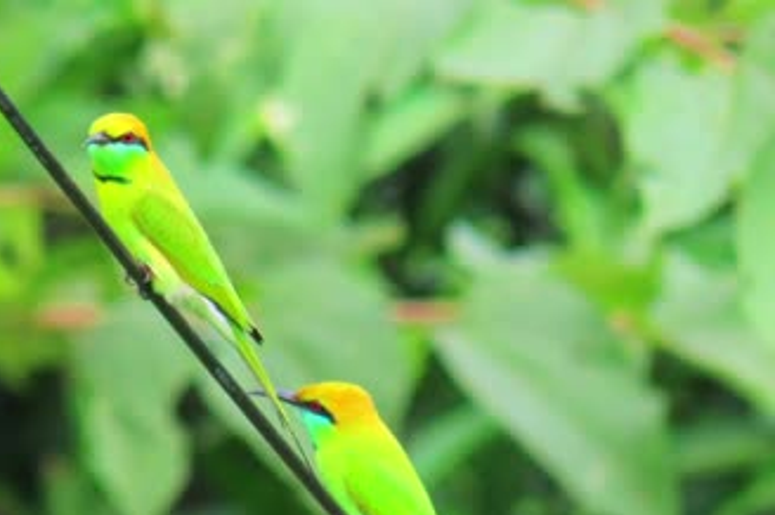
How far is the green bee-eater bird seen at (168, 235) from me, looking through this camera?
A. 1.123 m
B. 0.147 m
C. 0.570 m
D. 0.289 m
Answer: A
